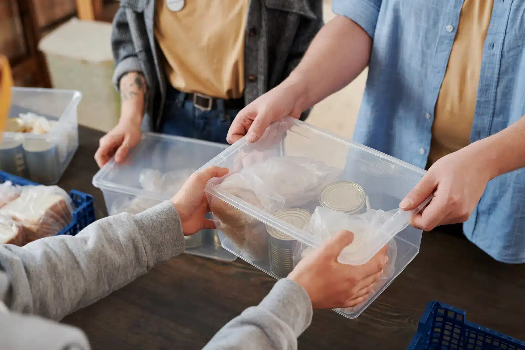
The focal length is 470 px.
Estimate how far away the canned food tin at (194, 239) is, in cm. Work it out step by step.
Edge pixels: (184, 244), (202, 237)
Real size ≈ 4.2 cm
Size in the image = √((202 - 184)² + (244 - 237)²) = 19 px
Depth = focal length · real size / size in the image = 470 · 4.2 / 19 = 103.9 cm
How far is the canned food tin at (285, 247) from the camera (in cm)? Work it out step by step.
Edge pixels: (299, 208), (276, 276)
Real size ≈ 11.9 cm
Size in the image = √((299 - 276)² + (276 - 208)²) = 72 px
Depth = focal length · real size / size in the image = 470 · 11.9 / 72 = 77.7 cm
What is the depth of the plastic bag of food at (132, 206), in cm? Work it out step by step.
Edge pixels: (109, 214), (161, 200)
Real size ≈ 12.3 cm
Size in the image = √((161 - 109)² + (214 - 200)²) = 54 px
Depth = focal length · real size / size in the image = 470 · 12.3 / 54 = 107.1 cm
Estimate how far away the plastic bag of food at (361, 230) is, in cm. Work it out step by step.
Edge pixels: (310, 233), (391, 238)
Real size ≈ 12.6 cm
Size in the image = √((391 - 310)² + (238 - 233)²) = 81 px
Depth = focal length · real size / size in the image = 470 · 12.6 / 81 = 73.1 cm
